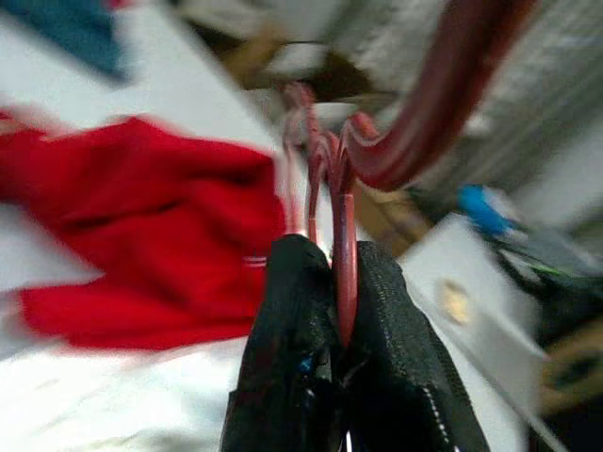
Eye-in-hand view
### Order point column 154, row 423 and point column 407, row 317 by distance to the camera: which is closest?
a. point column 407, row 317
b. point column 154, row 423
a.

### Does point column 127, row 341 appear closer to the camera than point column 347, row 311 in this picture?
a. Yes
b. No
b.

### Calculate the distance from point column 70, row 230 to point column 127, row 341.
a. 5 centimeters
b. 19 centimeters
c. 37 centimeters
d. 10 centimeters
d.

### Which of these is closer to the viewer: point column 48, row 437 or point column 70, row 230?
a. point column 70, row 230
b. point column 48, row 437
b.

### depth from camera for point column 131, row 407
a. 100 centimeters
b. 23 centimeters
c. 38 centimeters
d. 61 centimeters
b.

